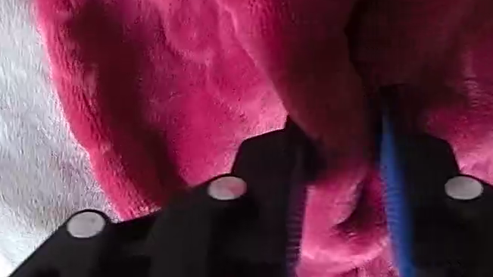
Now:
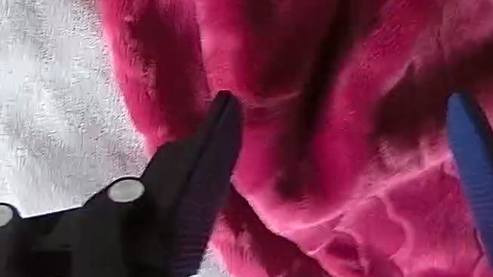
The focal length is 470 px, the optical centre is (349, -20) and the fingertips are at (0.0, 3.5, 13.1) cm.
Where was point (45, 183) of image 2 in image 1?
out of view
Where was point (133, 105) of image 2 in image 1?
[73, 115]
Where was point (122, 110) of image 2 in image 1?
[63, 118]
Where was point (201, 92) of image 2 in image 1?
[152, 100]
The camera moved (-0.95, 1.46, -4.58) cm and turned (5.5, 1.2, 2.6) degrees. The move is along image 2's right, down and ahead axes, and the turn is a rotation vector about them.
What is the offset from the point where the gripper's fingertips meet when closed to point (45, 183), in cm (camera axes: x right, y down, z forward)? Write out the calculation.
Same point in image 1: out of view, so can't triangulate
Depth ≈ 17.5 cm
Right of the camera ≈ -14.6 cm
Down from the camera ≈ 9.8 cm
From the fingertips = (right, down, depth) - fingertips = (-14.6, 9.8, 17.5) - (0.0, 3.5, 13.1) = (-14.6, 6.3, 4.4) cm
If I closed now, would that point be between the fingertips? no
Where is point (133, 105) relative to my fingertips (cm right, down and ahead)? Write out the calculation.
Same point in image 1: (73, 115)
Lens distortion: too large to triangulate
Depth ≈ 19.2 cm
Right of the camera ≈ -9.8 cm
Down from the camera ≈ 5.7 cm
From the fingertips = (right, down, depth) - fingertips = (-9.8, 5.7, 19.2) - (0.0, 3.5, 13.1) = (-9.8, 2.2, 6.1) cm
If I closed now, would that point be between the fingertips? no
